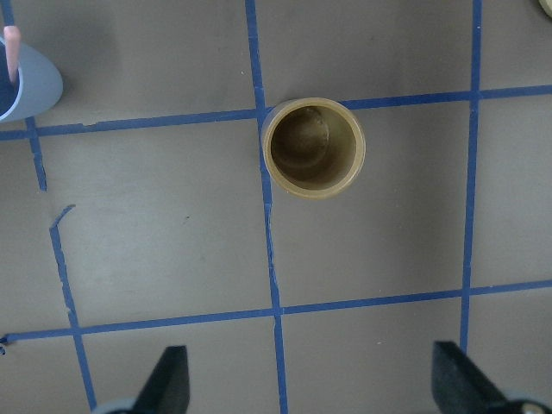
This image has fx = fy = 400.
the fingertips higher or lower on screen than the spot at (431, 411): higher
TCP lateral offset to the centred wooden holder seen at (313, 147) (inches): right by 1.0
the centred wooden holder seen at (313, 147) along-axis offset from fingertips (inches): 11.2
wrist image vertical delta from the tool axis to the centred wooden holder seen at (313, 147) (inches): up by 3.6
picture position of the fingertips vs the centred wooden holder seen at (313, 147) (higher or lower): lower
